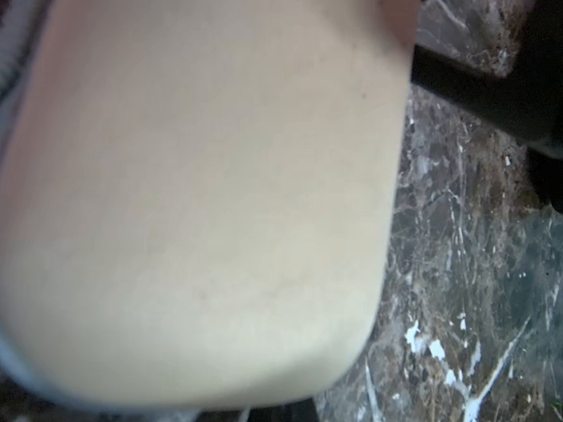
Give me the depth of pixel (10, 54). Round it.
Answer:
About 0.07 m
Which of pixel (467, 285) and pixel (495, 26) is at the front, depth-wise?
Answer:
Pixel (467, 285)
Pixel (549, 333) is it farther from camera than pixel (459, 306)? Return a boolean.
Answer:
True
